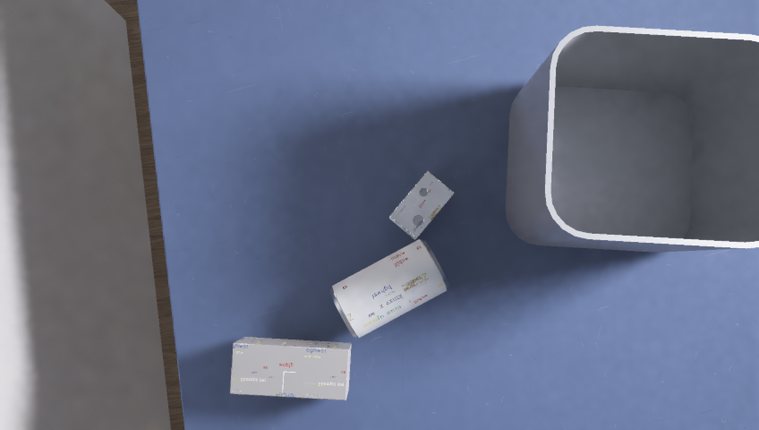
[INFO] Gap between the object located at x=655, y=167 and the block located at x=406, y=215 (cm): 6.5 cm
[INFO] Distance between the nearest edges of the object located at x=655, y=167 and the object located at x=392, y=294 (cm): 9.9 cm
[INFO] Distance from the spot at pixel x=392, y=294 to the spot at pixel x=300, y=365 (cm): 12.6 cm
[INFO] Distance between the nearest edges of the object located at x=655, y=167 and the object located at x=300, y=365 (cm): 23.2 cm
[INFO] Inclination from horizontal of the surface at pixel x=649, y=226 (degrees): 0 deg
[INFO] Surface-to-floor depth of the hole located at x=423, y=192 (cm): 0.4 cm
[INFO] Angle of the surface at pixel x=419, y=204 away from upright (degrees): 90 deg
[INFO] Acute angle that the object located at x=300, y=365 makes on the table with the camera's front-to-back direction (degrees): 86 deg
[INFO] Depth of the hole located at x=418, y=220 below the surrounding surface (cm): 0.4 cm
